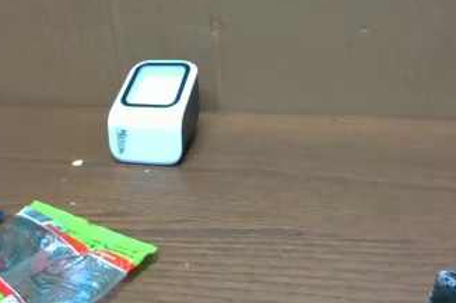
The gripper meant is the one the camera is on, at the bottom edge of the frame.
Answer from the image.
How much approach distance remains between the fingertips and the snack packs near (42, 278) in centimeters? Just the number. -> 19.4
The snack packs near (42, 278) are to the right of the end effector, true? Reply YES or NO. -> NO
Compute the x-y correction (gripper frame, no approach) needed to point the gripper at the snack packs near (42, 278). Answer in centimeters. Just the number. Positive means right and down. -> (-12.6, 17.6)
